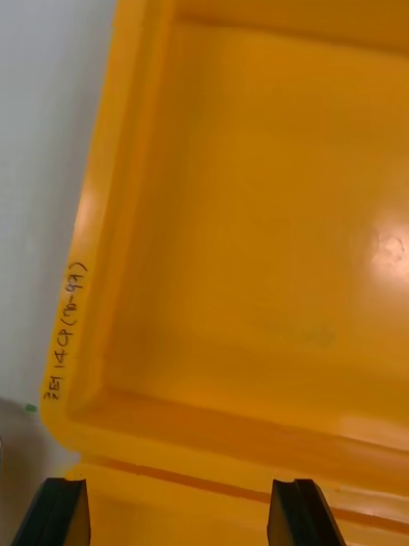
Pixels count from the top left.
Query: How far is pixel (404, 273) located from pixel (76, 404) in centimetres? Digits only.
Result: 23.0
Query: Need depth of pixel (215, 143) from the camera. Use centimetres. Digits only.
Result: 28.9
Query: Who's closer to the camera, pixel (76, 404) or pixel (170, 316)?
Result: pixel (76, 404)
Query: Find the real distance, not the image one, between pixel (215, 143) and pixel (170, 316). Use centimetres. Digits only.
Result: 12.3
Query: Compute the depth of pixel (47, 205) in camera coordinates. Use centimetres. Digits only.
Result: 29.0
